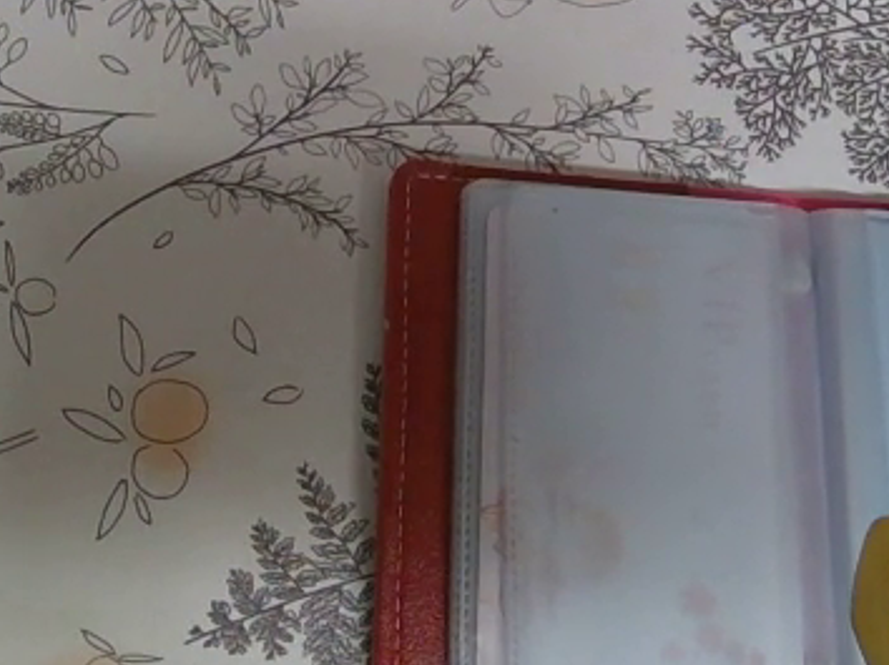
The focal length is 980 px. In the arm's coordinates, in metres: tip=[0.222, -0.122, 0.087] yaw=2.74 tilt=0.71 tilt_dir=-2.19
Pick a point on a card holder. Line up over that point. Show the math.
Card holder: at (646, 462)
Going straight down, the gripper lands at: (285, 514)
Offset right in the picture ≈ 0.061 m
Offset up in the picture ≈ 0.008 m
Picture right, in the arm's axes = (cos(yaw), sin(yaw)) = (cos(2.74), sin(2.74)) = (-0.920, 0.391)
Picture up, in the arm's axes = (-sin(yaw), cos(yaw)) = (-0.391, -0.920)
Move = offset right × picture right + offset up × picture up = 0.061 × (-0.920, 0.391) + 0.008 × (-0.391, -0.920) = (-0.059, 0.016) m
New position = tip + move = (0.222, -0.122) + (-0.059, 0.016) = (0.163, -0.106) m
Length of the move = √((-0.059)² + 0.016²) = 0.061 m
Lined up to begin with (within 0.02 m)? 0.061 ≥ 0.02, so no
